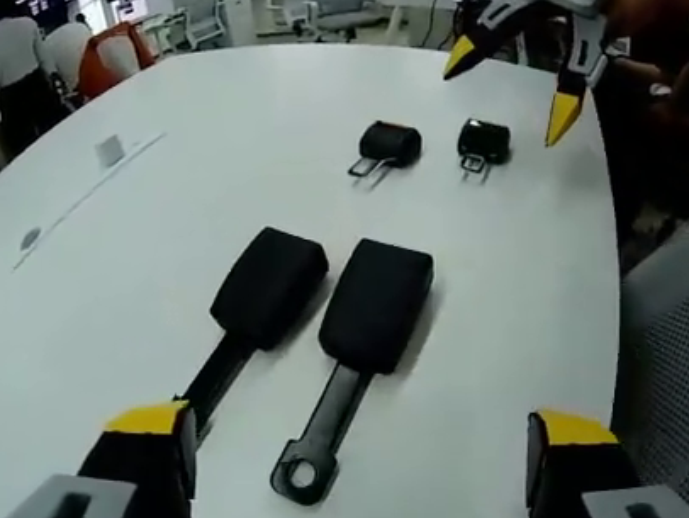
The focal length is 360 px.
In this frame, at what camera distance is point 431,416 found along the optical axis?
0.575 ft

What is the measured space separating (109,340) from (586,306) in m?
0.345

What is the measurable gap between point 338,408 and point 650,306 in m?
0.221

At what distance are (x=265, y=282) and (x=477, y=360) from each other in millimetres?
135

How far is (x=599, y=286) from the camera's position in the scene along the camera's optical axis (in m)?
0.215

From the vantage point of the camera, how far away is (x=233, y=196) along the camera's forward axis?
326 millimetres

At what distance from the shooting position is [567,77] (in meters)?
0.234

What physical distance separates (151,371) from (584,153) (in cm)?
46.3

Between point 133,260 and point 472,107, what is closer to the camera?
point 133,260

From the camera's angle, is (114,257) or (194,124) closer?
(114,257)

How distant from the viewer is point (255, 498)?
15.1cm

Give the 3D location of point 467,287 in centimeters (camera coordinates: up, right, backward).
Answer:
(-2.0, 8.2, -23.0)

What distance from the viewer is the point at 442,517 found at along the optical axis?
137 millimetres

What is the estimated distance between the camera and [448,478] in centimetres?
15.1

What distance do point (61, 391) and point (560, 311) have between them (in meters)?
0.361

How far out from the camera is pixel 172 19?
8.199ft

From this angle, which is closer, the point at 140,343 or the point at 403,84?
the point at 140,343

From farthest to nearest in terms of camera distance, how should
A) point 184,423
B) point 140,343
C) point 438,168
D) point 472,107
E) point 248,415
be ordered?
1. point 472,107
2. point 438,168
3. point 140,343
4. point 248,415
5. point 184,423

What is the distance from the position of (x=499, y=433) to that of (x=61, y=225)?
482 millimetres

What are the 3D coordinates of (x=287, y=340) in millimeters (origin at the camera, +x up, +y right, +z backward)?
(-51, -35, -217)

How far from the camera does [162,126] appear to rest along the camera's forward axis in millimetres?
484

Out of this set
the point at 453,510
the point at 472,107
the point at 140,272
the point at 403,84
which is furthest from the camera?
the point at 403,84

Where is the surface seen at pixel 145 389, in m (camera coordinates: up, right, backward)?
(-0.086, -0.130, -0.198)
